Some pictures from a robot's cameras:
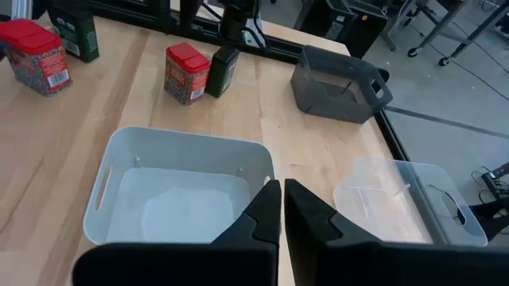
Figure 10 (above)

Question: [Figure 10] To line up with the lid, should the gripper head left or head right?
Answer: left

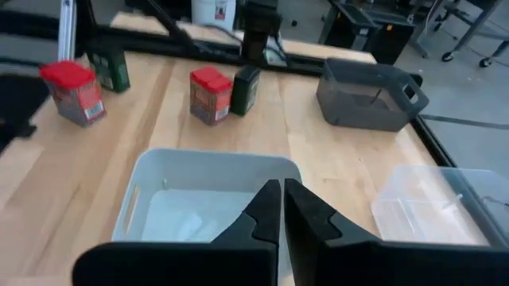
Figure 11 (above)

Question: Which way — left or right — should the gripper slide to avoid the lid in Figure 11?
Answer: right

